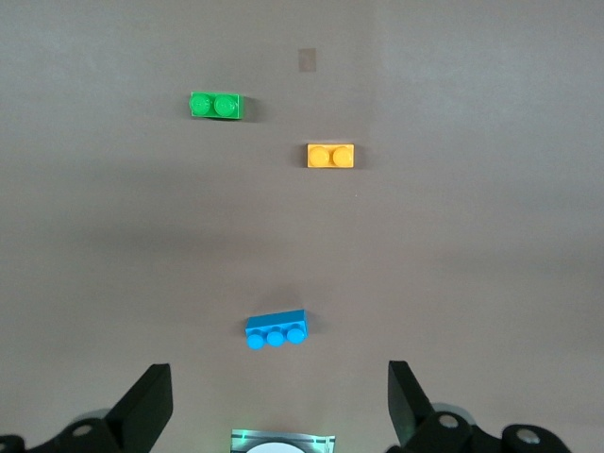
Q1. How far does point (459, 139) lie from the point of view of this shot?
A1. 20.7 inches

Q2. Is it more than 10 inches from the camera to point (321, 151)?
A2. Yes

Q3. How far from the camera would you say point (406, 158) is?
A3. 21.0 inches

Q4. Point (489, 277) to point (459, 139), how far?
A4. 9.0 inches

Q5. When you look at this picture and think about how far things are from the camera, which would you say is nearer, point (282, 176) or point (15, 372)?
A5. Point (282, 176)

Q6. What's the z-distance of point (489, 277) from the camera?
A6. 23.1 inches

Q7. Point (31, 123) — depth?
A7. 20.6 inches

